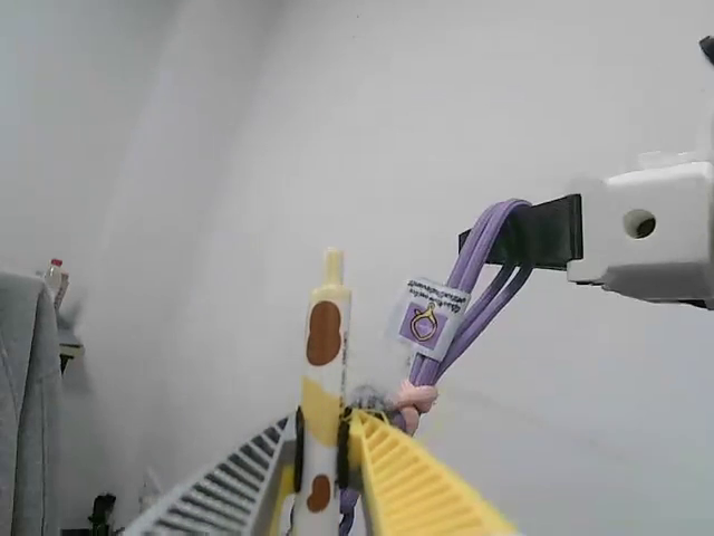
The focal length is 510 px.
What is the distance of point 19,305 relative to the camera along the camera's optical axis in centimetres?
55.6

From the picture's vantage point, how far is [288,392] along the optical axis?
117.0 centimetres

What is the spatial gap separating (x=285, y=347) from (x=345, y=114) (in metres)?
0.60

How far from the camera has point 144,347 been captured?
66.88 inches

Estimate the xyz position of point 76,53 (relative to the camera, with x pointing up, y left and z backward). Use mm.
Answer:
(700, 902, -1708)

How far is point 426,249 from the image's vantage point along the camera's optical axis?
0.98 m

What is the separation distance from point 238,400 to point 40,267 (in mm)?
853

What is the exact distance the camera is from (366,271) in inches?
42.77

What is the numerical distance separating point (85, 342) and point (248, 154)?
811 millimetres

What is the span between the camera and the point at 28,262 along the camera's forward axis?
1643 millimetres

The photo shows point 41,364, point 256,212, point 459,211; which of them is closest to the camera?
point 41,364

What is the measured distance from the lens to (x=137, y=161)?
174.8 centimetres

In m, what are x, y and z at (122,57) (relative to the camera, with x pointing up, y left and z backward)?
(0.710, 0.776, -1.773)

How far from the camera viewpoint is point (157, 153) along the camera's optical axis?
1.75 metres

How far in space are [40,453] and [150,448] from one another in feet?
3.78

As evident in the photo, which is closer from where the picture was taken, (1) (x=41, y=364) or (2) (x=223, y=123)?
(1) (x=41, y=364)

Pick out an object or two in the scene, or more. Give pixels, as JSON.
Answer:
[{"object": "pen", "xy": [325, 336]}]

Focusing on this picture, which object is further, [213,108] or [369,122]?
[213,108]
